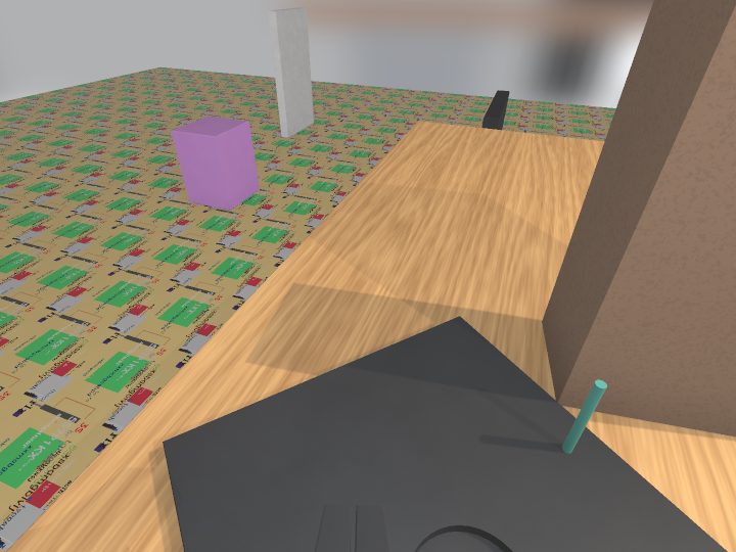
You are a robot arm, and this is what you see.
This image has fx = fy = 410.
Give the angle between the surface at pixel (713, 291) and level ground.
90°
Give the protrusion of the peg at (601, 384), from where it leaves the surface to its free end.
50 millimeters
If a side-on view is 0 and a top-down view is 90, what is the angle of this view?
36°
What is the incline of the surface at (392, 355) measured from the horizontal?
0°
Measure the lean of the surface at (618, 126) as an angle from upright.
0°
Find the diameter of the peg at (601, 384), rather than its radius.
5 millimeters
